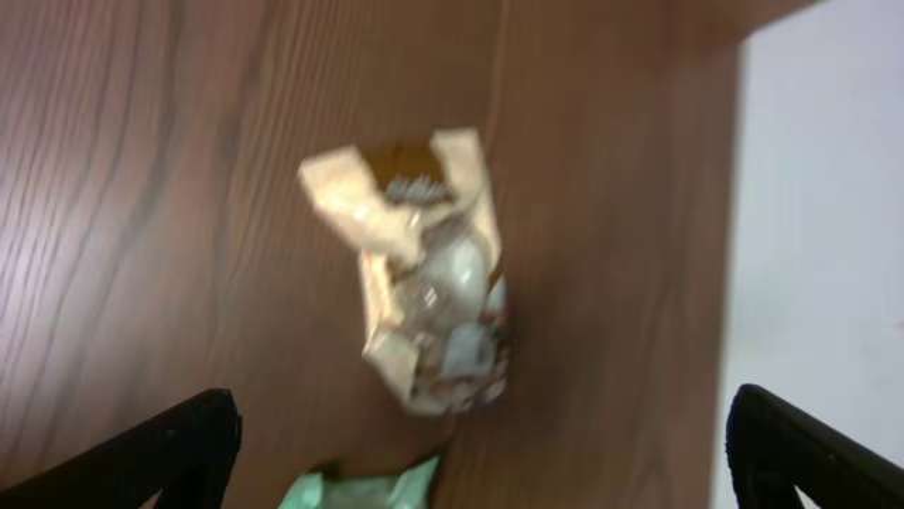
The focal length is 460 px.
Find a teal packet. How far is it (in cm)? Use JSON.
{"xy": [410, 487], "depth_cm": 32.4}
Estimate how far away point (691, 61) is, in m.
0.531
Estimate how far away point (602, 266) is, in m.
0.459
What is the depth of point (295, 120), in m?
0.339
